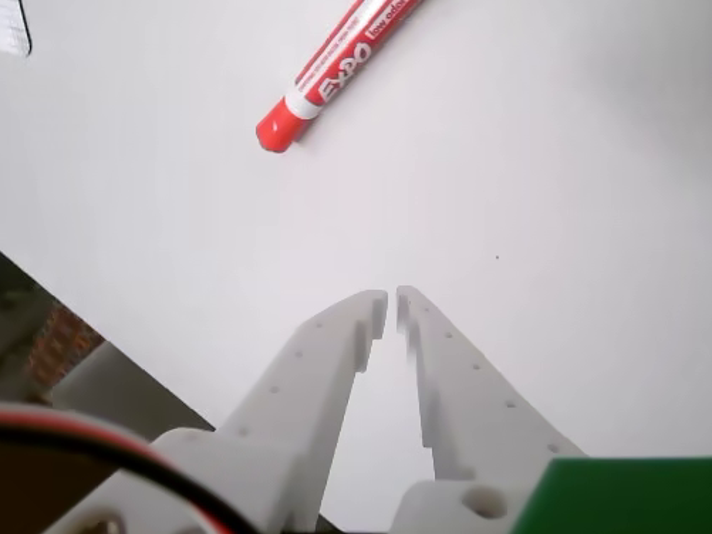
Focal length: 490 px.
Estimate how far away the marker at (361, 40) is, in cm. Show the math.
Actual size ≈ 1.5 cm
Edges: (340, 22), (374, 52)
Size in the image = √((374 − 340)² + (52 − 22)²) = 45 px
Distance from the camera = focal length × actual size / size in the image = 490 × 1.5 / 45 = 16.3 cm
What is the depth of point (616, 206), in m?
0.190
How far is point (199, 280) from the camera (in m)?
0.298
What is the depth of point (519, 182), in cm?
19.7
